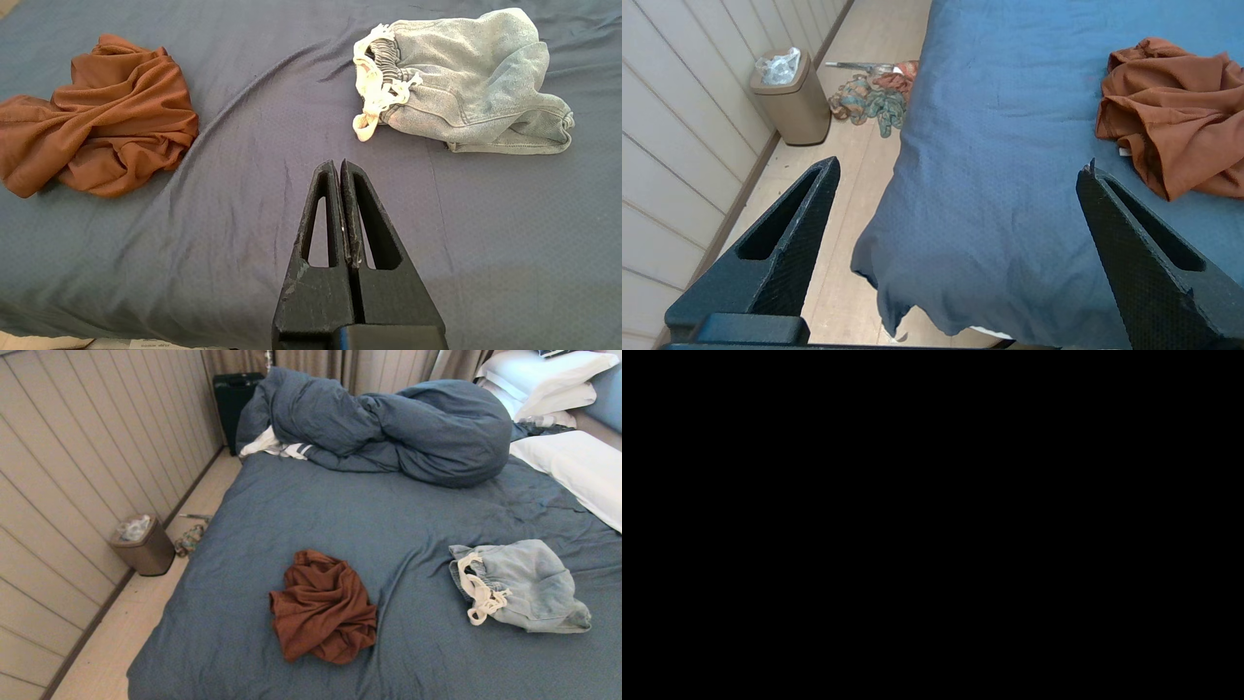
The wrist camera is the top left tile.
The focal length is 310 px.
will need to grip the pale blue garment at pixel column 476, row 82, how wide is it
Roughly 20.0 cm.
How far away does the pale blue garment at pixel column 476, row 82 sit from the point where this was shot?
Roughly 35.5 cm.
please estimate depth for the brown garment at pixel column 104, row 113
Roughly 38.2 cm.
